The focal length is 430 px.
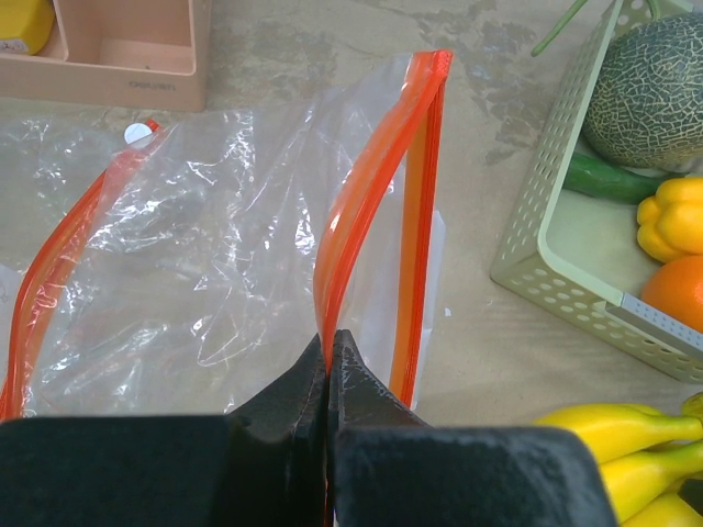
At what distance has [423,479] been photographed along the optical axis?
32 mm

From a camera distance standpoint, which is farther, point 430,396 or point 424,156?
point 430,396

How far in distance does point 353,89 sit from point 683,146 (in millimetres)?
261

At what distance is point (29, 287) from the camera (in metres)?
0.27

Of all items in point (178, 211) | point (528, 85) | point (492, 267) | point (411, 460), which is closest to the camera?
point (411, 460)

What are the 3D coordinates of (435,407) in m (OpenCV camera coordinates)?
(0.056, 0.101, 0.306)

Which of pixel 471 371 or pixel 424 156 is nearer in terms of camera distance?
pixel 424 156

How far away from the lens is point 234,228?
310mm

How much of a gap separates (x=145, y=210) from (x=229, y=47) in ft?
0.53

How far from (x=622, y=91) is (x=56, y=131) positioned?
0.42 meters

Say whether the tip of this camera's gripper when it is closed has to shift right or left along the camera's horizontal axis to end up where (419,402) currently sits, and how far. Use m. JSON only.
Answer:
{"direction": "right", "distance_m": 0.053}

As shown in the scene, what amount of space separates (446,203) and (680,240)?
184mm

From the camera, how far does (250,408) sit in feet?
0.27

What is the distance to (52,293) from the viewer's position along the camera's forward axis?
0.881 feet

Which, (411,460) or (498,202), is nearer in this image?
(411,460)

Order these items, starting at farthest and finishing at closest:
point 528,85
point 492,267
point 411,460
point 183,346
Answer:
point 528,85 → point 492,267 → point 183,346 → point 411,460

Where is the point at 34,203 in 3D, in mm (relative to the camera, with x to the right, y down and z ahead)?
(-223, -44, 292)

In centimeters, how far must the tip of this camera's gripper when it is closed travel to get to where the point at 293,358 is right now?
15.6

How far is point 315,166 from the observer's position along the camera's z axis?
0.33m

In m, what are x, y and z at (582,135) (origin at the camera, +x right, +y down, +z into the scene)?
(0.210, -0.122, 0.393)

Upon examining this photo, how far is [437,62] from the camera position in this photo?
131mm

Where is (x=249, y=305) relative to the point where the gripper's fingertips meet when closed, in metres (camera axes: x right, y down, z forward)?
(-0.067, 0.002, 0.151)

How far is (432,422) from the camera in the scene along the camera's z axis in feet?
0.99

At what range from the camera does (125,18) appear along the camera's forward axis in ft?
1.05

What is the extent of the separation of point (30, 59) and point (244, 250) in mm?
185

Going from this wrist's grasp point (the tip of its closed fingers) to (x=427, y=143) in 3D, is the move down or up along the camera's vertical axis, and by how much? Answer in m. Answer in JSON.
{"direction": "up", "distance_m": 0.065}

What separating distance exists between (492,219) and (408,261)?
21.1 cm
